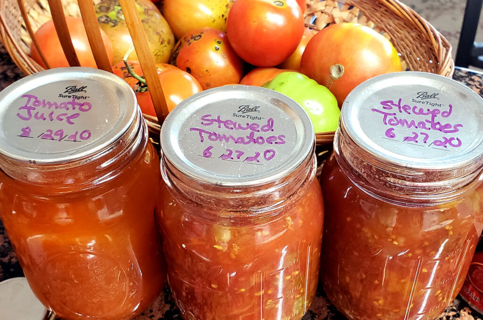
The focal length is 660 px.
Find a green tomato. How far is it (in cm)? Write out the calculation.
Pixel: (308, 99)
Endpoints: (278, 75), (337, 122)
Size in the image = sqrt((337 - 278)**2 + (122 - 75)**2) = 75 px
Real size ~ 4.6 cm
Depth = focal length * real size / size in the image = 660 * 4.6 / 75 = 40.5 cm
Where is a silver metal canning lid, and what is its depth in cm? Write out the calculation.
Pixel: (237, 136)
Endpoints: (161, 138), (313, 134)
Size in the image = sqrt((313 - 161)**2 + (138 - 134)**2) = 152 px
Real size ~ 7.0 cm
Depth = focal length * real size / size in the image = 660 * 7.0 / 152 = 30.4 cm
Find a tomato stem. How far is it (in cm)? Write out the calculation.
Pixel: (131, 71)
Endpoints: (126, 52), (142, 90)
Size in the image = sqrt((142 - 126)**2 + (90 - 52)**2) = 41 px
Real size ~ 2.4 cm
Depth = focal length * real size / size in the image = 660 * 2.4 / 41 = 38.6 cm
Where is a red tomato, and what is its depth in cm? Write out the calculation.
Pixel: (347, 57)
Endpoints: (300, 63), (397, 52)
Size in the image = sqrt((397 - 300)**2 + (63 - 52)**2) = 98 px
Real size ~ 6.1 cm
Depth = focal length * real size / size in the image = 660 * 6.1 / 98 = 41.1 cm
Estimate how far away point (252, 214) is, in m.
0.296
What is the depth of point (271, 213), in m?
0.299
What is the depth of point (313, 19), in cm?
51.8
